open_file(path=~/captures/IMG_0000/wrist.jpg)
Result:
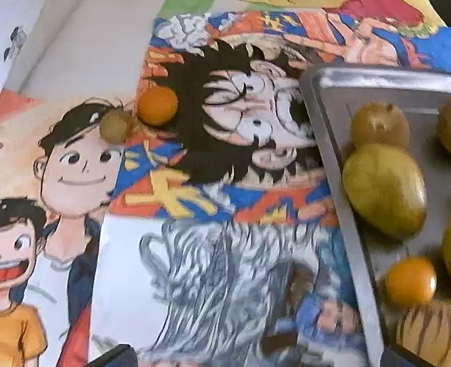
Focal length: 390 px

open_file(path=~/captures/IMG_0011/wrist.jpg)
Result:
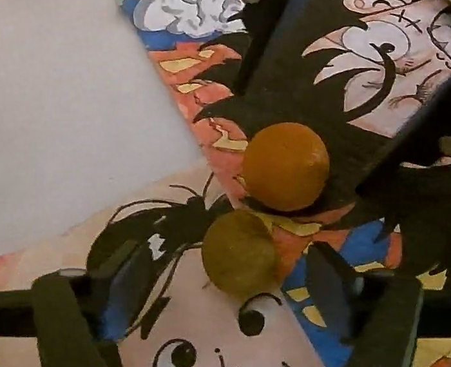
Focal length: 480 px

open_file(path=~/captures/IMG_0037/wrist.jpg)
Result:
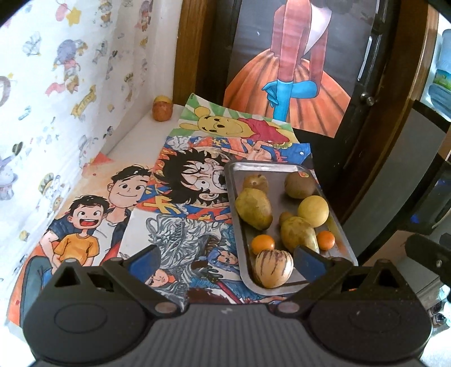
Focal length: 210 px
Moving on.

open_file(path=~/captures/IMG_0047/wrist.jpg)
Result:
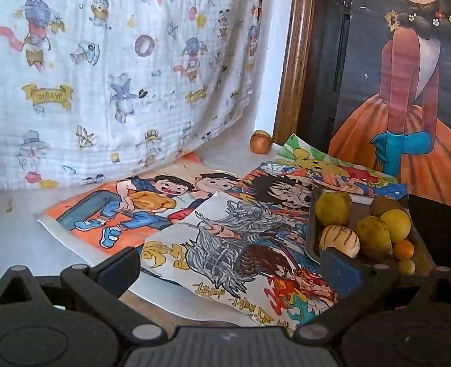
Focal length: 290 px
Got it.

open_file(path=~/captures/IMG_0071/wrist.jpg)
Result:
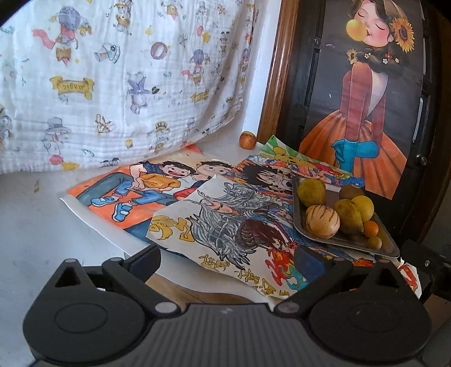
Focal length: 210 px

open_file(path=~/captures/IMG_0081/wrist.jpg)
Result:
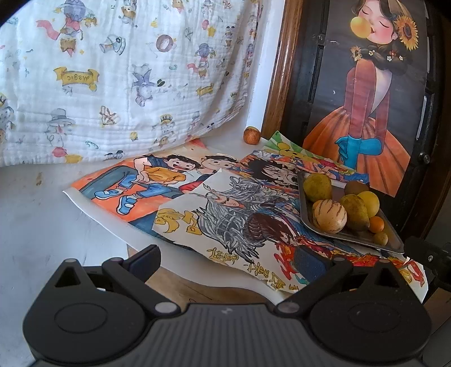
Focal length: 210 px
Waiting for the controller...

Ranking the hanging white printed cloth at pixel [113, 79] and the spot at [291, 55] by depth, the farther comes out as the spot at [291, 55].
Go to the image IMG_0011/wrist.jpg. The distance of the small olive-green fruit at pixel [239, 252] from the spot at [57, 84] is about 15.5 centimeters.
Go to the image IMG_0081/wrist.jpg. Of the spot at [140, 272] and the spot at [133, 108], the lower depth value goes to the spot at [140, 272].
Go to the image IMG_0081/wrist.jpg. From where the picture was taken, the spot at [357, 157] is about 88.9 centimeters away.
